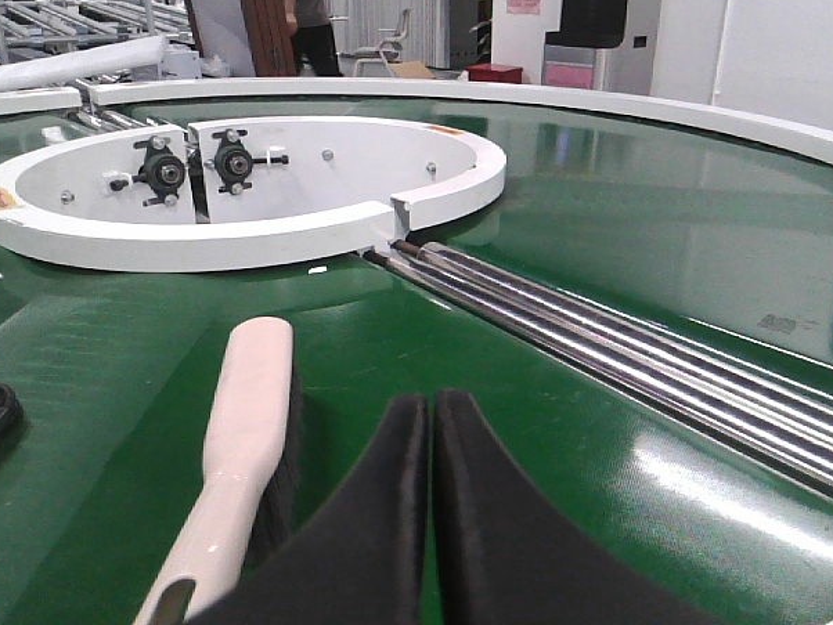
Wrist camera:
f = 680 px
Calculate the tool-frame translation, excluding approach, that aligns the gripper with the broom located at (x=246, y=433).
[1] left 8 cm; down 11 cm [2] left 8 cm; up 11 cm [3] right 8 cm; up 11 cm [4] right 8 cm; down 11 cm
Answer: 1
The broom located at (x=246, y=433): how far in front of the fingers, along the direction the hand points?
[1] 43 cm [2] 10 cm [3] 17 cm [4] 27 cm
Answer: 3
